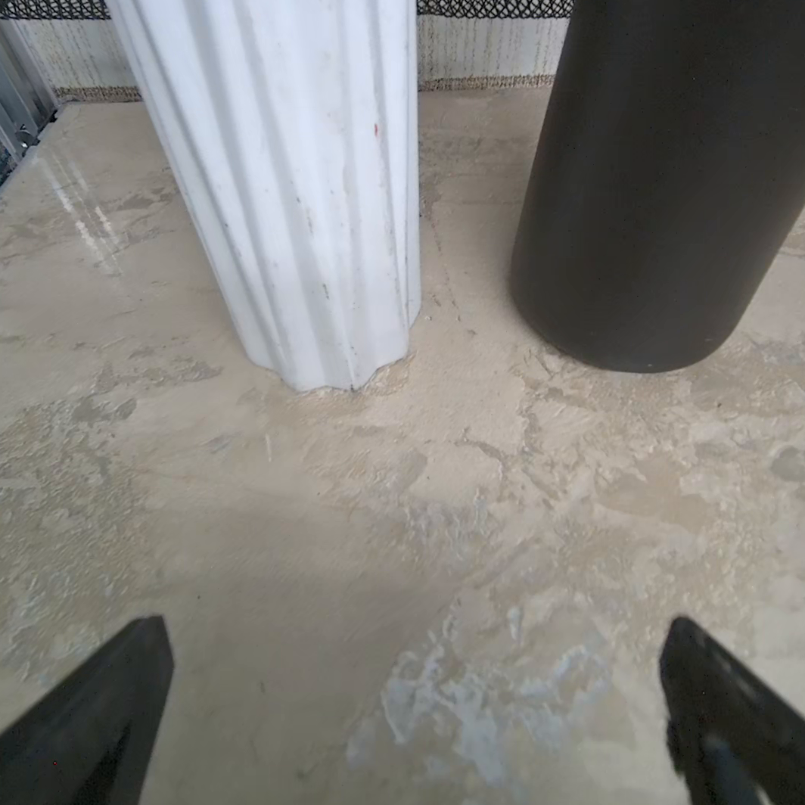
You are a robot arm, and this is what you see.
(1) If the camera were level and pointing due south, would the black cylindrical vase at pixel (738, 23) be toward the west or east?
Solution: West.
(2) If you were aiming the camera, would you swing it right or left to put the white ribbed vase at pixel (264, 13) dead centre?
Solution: Left.
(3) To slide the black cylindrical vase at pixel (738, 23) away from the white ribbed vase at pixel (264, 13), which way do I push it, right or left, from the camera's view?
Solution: Right.
